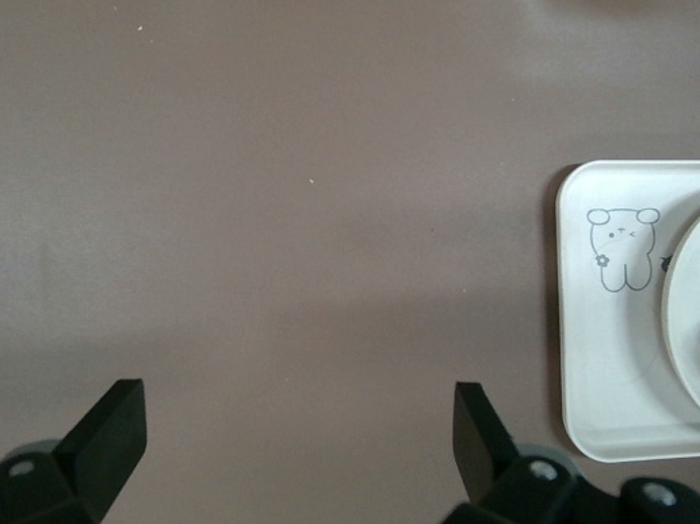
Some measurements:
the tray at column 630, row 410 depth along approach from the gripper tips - 9 inches
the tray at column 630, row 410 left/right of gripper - right
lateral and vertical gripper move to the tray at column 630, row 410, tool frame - right 9 inches, down 4 inches
